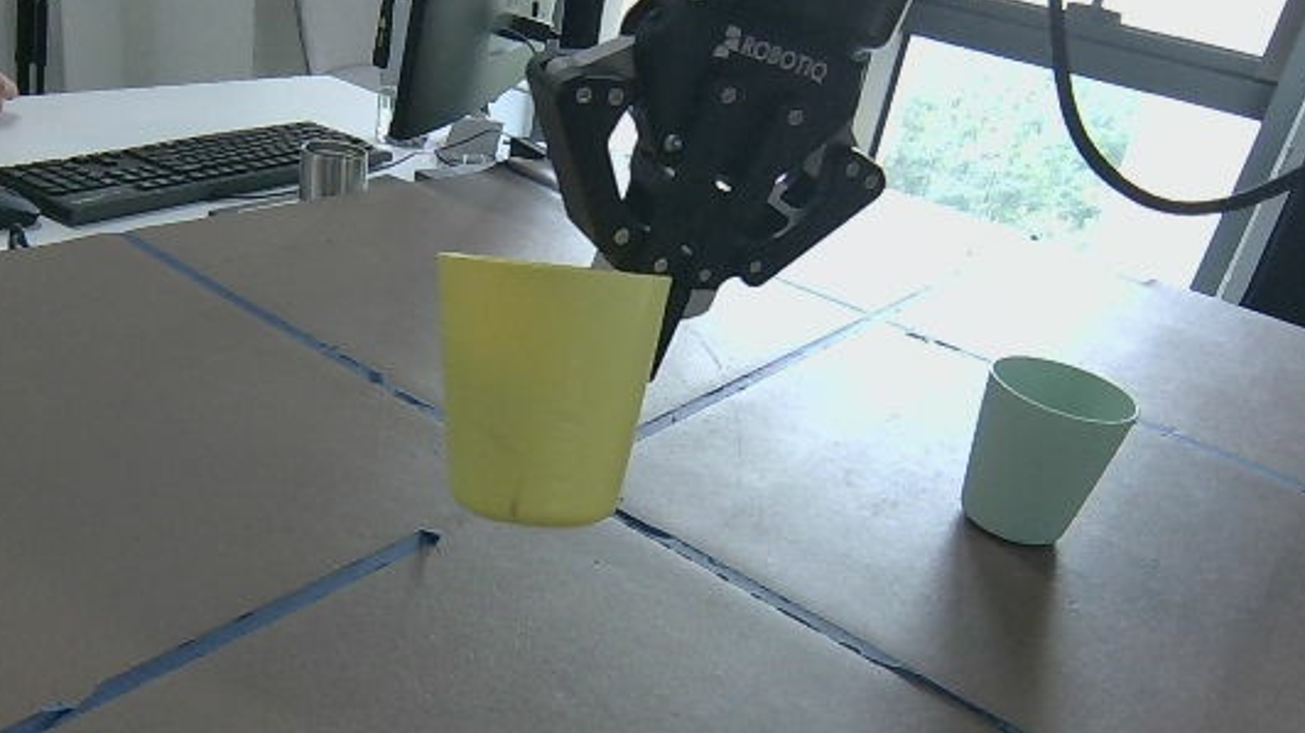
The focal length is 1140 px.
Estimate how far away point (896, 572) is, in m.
0.565
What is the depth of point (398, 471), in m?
0.575
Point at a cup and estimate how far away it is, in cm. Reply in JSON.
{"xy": [1053, 422], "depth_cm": 56.1}
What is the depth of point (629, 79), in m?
0.346
